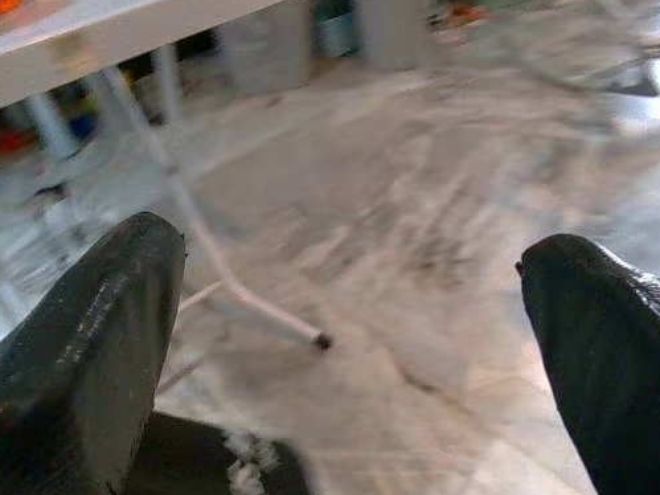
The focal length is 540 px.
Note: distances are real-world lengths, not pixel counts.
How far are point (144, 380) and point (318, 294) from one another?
1.084m

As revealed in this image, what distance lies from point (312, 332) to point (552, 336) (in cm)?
95.1

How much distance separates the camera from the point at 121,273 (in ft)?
0.238

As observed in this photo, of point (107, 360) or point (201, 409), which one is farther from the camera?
point (201, 409)

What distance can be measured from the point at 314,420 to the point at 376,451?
0.119 m

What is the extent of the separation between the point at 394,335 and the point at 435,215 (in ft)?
1.247

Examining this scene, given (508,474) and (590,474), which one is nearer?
(590,474)

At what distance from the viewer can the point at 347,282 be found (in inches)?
46.16

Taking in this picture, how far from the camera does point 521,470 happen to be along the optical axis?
0.829 metres

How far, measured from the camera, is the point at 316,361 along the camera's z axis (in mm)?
1022

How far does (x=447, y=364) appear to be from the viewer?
98.1cm

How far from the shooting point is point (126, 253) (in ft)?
0.258

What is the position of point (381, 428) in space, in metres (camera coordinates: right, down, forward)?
(0.085, 0.302, 0.906)

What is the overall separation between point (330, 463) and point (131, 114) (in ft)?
2.260

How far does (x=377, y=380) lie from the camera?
0.973 m

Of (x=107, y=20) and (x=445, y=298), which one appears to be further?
(x=445, y=298)

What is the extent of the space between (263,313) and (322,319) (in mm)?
132

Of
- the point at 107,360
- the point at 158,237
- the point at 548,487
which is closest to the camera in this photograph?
the point at 107,360

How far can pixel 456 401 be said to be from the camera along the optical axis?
92.4cm

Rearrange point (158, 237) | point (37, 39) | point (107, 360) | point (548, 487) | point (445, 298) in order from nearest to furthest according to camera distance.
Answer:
point (107, 360) → point (158, 237) → point (37, 39) → point (548, 487) → point (445, 298)

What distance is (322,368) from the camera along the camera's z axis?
39.68 inches

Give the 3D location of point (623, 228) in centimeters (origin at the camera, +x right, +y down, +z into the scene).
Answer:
(62.9, -4.1, 118.1)

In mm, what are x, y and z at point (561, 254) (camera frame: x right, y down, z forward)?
(39, 1, 94)
